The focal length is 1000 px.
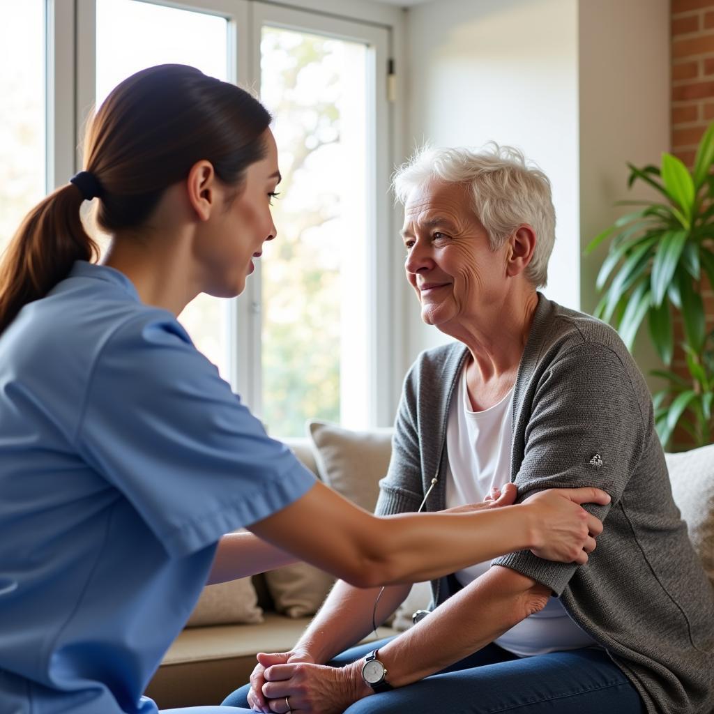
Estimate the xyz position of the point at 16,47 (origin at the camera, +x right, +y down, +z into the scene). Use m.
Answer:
(-1.10, -1.00, 3.21)

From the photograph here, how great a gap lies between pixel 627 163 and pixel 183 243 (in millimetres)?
2748

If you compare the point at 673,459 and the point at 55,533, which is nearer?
the point at 55,533

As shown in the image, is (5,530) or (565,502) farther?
(565,502)

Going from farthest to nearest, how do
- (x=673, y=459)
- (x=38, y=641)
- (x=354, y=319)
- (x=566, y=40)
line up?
(x=354, y=319) → (x=566, y=40) → (x=673, y=459) → (x=38, y=641)

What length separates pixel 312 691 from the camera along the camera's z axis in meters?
1.60

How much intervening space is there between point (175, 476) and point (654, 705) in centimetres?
103

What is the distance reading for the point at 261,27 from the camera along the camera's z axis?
146 inches

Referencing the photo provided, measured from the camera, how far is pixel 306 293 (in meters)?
4.92

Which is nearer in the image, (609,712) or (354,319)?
(609,712)

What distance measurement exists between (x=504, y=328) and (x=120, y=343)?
100 centimetres

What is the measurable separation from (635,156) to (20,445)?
10.3ft

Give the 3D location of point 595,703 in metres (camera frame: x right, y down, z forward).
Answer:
(0.38, 0.56, 1.60)

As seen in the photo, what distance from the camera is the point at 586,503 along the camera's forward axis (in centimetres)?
157

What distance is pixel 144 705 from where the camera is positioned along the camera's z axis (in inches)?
47.4

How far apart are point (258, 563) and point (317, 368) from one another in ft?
11.4

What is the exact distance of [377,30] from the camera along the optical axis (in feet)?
13.3

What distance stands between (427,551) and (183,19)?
2.82 m

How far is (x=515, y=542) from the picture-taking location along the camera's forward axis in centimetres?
136

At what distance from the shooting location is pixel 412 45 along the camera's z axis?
13.5 ft

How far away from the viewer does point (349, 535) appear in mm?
1141

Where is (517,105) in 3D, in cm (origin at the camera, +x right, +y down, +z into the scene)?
(59, -93, 368)

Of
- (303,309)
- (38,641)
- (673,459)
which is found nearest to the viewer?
(38,641)
